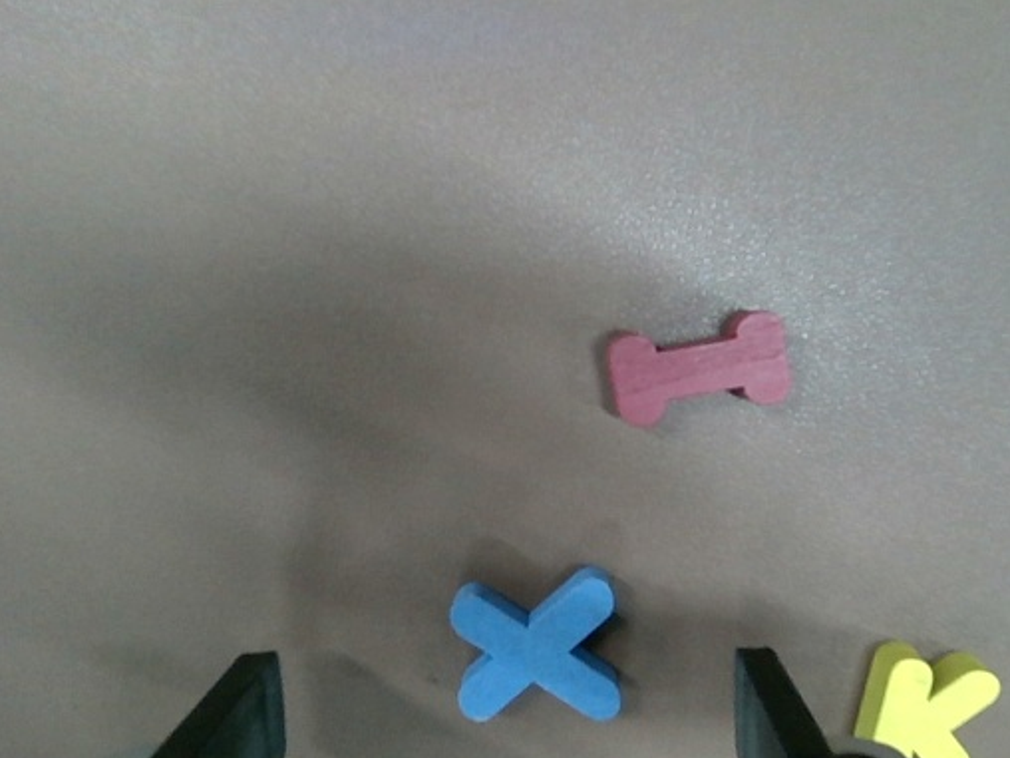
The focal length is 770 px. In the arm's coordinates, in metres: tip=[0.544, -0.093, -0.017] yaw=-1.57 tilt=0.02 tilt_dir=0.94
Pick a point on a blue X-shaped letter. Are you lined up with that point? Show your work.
Blue X-shaped letter: at (531, 647)
Where the gripper would land: (510, 661)
Error right in the image: about 0.005 m
Error up in the image: about 0.011 m
Image right, in the arm's axes = (cos(yaw), sin(yaw)) = (cos(-1.57), sin(-1.57)) = (0.001, -1.000)
Image up, in the arm's axes = (-sin(yaw), cos(yaw)) = (1.000, 0.001)
Move = error right * image right + error up * image up = 0.005 * (0.001, -1.000) + 0.011 * (1.000, 0.001) = (0.011, -0.005) m
Goal = tip + move = (0.544, -0.093) + (0.011, -0.005) = (0.555, -0.098) m
Distance to move = sqrt(0.011^2 + (-0.005)^2) = 0.012 m
Lined up (within 0.02 m)? 0.012 < 0.02, so yes
